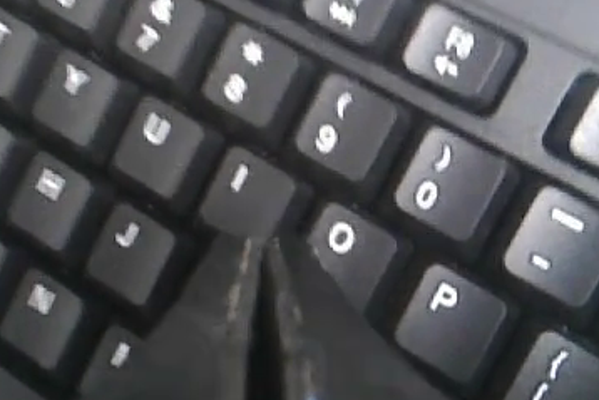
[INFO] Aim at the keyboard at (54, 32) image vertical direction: up
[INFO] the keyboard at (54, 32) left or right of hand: left
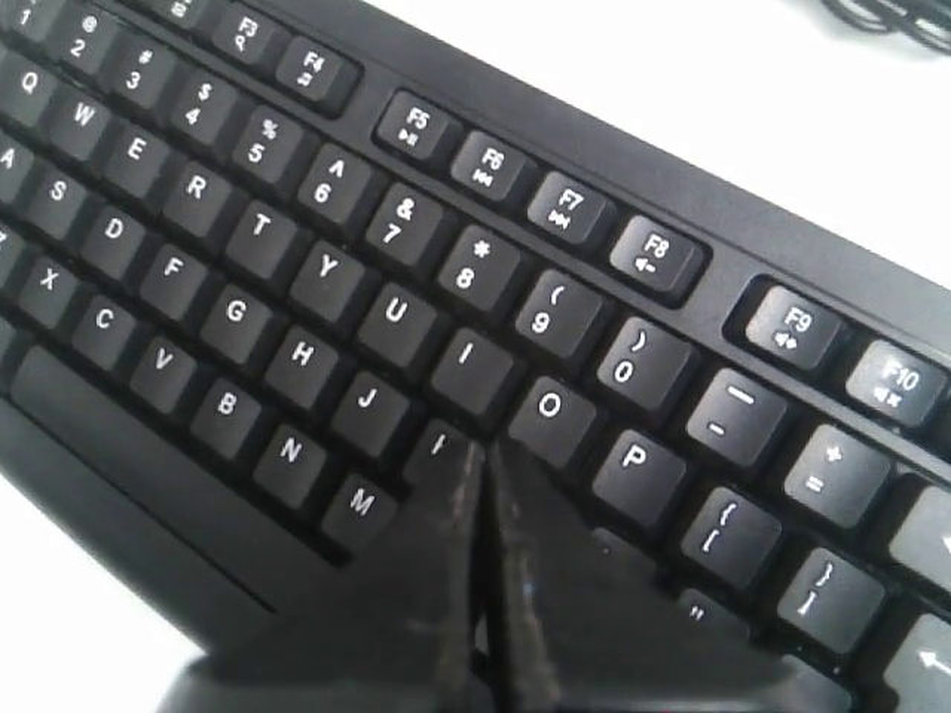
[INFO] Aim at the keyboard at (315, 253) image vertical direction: up
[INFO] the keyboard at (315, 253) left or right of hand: left
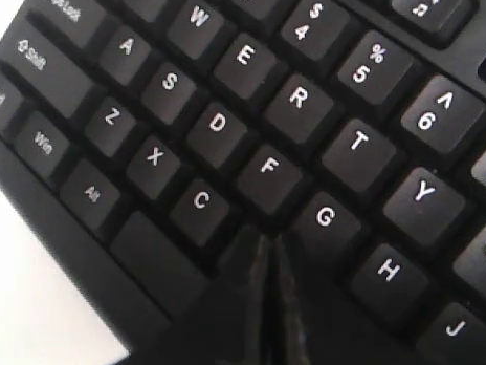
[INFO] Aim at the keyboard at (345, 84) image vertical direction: up
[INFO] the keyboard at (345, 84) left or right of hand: right
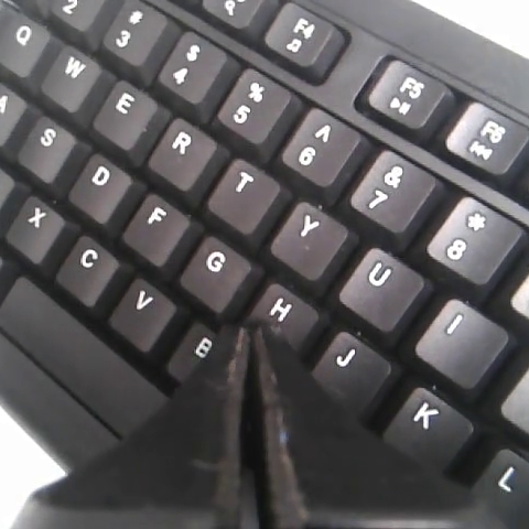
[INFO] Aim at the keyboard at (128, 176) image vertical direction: up
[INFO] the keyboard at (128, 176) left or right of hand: left
